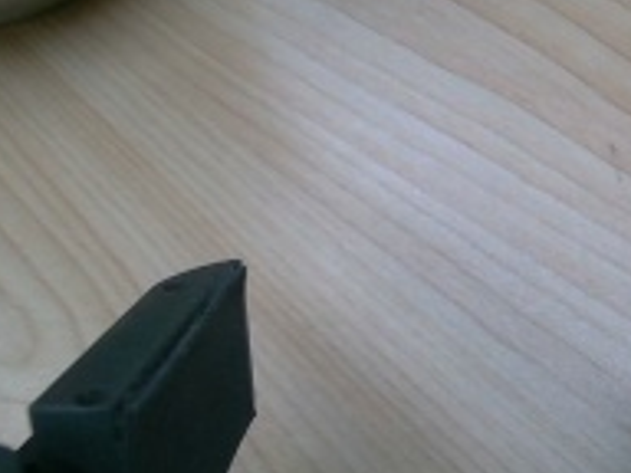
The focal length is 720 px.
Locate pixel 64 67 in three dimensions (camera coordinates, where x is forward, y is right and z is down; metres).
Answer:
(0.174, -0.056, -0.038)

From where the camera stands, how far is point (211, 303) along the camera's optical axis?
0.279ft

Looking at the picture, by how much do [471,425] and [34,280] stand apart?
0.281ft

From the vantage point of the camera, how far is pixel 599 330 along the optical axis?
11.8 centimetres

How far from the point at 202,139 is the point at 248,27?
3.4 cm

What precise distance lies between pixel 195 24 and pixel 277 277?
73mm

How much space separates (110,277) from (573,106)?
0.099m

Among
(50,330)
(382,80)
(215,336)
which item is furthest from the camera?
(382,80)

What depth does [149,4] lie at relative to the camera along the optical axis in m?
0.182

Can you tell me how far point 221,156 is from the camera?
15.3 centimetres

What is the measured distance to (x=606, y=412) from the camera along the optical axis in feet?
0.363

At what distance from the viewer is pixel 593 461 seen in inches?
4.22

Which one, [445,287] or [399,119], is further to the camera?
[399,119]

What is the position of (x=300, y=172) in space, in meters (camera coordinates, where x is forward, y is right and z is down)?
(0.147, -0.002, -0.013)

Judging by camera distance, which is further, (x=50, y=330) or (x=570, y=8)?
(x=570, y=8)

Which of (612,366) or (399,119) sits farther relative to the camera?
(399,119)

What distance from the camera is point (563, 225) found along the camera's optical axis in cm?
13.1

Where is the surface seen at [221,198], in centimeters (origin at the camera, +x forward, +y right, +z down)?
(14.7, -1.8, -0.7)

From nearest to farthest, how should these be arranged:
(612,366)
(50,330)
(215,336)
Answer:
1. (215,336)
2. (612,366)
3. (50,330)

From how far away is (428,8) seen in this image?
16.8 centimetres

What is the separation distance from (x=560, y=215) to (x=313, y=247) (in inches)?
1.88

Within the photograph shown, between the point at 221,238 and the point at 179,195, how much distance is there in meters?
0.014

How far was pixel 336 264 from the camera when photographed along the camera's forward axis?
134 millimetres
